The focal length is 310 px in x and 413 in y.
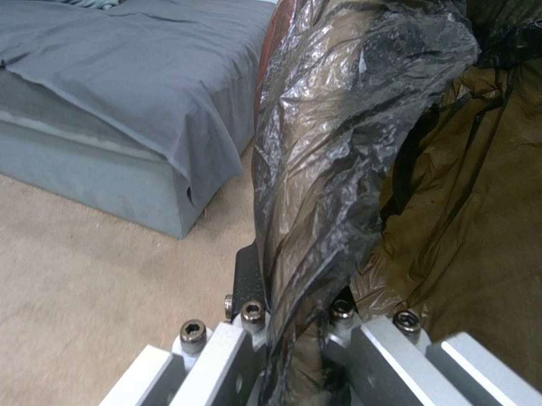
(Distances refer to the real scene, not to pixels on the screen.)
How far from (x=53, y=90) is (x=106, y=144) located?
124 mm

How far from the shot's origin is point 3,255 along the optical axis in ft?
2.264

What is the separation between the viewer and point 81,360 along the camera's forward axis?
0.545 metres

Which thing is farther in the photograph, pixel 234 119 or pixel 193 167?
pixel 234 119

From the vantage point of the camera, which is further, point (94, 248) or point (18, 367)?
point (94, 248)

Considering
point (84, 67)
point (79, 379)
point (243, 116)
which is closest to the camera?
point (79, 379)

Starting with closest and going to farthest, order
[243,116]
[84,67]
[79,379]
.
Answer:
[79,379]
[84,67]
[243,116]

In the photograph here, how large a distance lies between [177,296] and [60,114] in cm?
39.6

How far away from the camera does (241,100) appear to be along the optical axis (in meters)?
0.800

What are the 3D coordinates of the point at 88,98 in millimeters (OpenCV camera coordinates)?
(-370, -159, 623)

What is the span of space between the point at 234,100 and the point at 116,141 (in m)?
0.276

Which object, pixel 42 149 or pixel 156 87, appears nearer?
pixel 156 87

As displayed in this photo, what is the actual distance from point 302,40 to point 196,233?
68.9 centimetres

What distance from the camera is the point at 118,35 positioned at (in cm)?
81.5

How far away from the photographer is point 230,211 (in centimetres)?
83.6

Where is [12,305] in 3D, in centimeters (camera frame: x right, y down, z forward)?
(-52.6, 15.7, 60.5)

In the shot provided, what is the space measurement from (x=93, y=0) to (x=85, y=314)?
0.811 metres

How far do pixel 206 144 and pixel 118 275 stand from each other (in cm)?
29.9

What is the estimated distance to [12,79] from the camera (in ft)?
2.143

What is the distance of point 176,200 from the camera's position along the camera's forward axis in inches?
27.96

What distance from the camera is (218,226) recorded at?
2.612 ft

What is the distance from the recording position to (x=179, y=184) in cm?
69.3

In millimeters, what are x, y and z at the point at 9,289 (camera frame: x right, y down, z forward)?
(-554, 138, 630)
